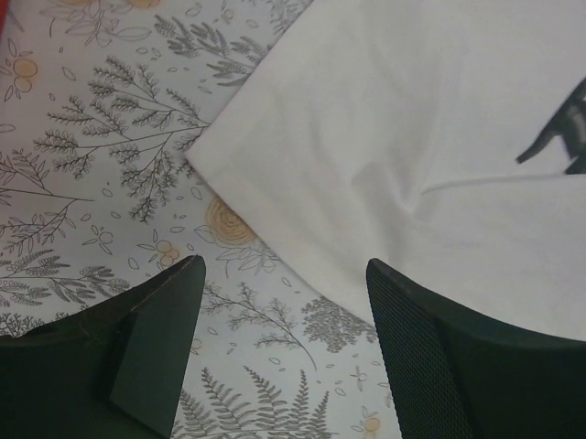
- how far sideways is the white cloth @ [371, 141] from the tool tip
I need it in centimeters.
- I need to move sideways to line up with the white cloth @ [371, 141], and the move is 6.4cm right.
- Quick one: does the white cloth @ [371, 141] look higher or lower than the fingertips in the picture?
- The white cloth @ [371, 141] is higher in the picture.
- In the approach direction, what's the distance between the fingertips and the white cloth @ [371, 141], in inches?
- The white cloth @ [371, 141] lies ahead of the gripper tips, along the gripper axis, by 5.3in.
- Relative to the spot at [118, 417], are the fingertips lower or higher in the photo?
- In the photo, the fingertips appear higher than the spot at [118, 417].
